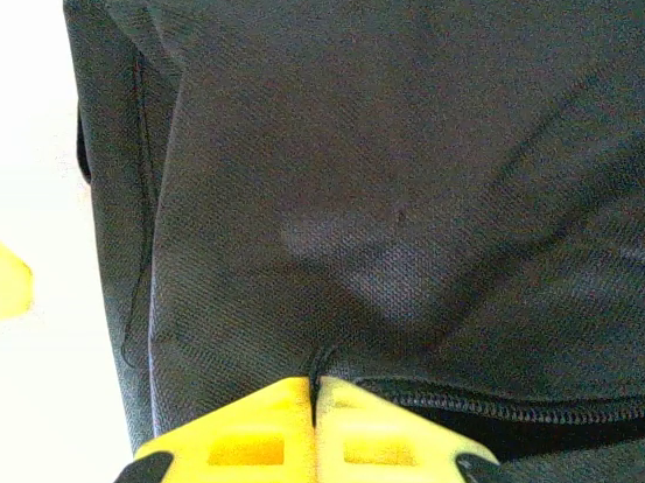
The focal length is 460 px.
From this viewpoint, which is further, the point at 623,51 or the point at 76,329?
the point at 76,329

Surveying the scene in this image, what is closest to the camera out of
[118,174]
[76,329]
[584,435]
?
[584,435]

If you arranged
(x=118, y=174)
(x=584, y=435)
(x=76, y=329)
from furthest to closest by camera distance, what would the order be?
1. (x=76, y=329)
2. (x=118, y=174)
3. (x=584, y=435)

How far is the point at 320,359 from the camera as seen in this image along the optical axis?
0.124 meters

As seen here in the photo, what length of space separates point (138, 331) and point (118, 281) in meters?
0.019

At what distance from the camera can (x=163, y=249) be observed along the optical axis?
0.134 metres

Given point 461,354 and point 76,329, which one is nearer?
point 461,354

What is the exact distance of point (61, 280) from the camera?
23.2 cm

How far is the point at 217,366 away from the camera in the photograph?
125 millimetres

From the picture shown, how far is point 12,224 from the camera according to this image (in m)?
0.235

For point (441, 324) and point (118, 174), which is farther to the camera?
point (118, 174)

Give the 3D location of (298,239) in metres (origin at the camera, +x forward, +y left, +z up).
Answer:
(0.134, 0.007, 0.001)

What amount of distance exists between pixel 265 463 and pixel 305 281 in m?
0.063

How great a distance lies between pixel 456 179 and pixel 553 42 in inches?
2.07

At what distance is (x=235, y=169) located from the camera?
13.8 centimetres

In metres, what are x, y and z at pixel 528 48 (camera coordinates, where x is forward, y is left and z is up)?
(0.138, -0.062, 0.058)

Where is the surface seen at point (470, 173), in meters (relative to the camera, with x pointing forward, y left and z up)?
(0.130, -0.042, 0.019)

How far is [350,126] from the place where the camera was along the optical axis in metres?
0.139

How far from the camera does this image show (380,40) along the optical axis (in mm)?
140

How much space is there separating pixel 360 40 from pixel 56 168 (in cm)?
18.2

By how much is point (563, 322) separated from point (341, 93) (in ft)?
0.296

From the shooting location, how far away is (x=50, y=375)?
22.9 cm

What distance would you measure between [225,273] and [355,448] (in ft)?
0.237
